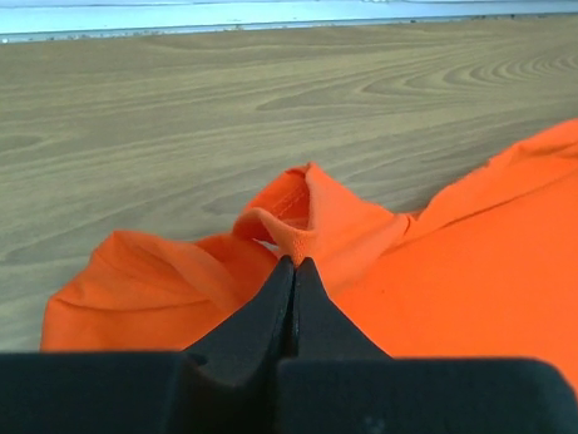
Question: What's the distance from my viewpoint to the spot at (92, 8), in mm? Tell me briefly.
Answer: The spot at (92, 8) has a depth from the camera of 371 mm.

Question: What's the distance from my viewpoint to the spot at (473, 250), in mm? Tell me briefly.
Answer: In this image, the depth of the spot at (473, 250) is roughly 389 mm.

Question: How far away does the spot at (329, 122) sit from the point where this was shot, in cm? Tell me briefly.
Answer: The range from the camera to the spot at (329, 122) is 39.4 cm.

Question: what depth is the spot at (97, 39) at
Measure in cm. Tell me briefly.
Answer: The distance between the lens and the spot at (97, 39) is 35.2 cm.

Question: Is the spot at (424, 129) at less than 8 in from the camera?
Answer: no

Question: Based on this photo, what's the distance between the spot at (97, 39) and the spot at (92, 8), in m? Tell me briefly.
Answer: Between the spot at (97, 39) and the spot at (92, 8), the distance is 0.038 m.

